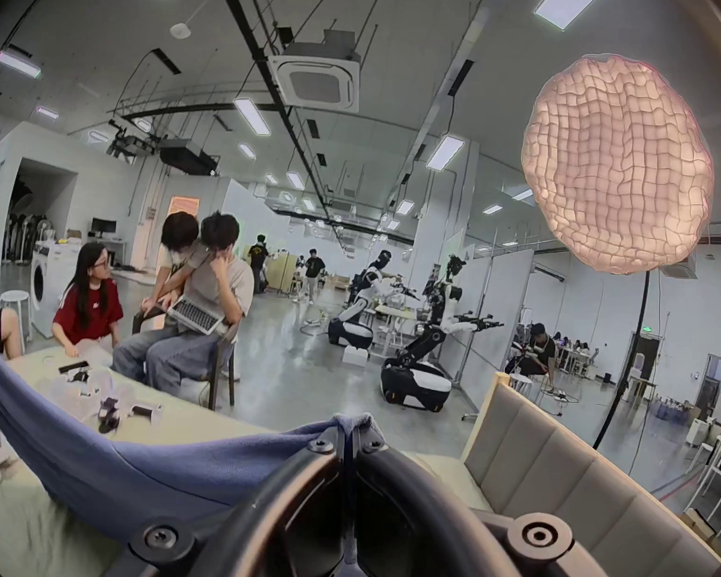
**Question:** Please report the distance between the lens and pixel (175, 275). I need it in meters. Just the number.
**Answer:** 1.4

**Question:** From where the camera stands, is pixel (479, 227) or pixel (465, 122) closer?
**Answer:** pixel (465, 122)

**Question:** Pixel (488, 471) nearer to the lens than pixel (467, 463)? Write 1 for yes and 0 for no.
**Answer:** 1

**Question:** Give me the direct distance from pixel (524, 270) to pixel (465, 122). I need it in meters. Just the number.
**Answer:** 4.1

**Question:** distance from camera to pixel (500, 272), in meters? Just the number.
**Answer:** 2.8

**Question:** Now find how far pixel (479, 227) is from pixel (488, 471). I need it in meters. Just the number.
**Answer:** 7.1

